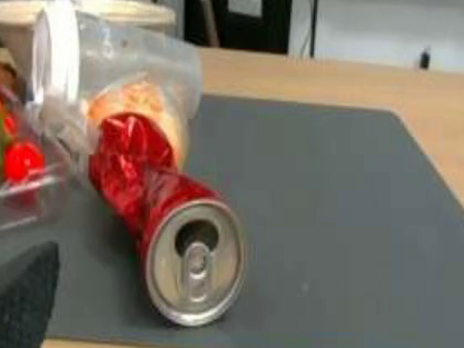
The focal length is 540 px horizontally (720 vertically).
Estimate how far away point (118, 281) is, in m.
0.313
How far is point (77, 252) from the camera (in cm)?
33.5
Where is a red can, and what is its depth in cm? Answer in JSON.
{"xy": [187, 232], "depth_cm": 27.1}
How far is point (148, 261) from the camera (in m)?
0.264
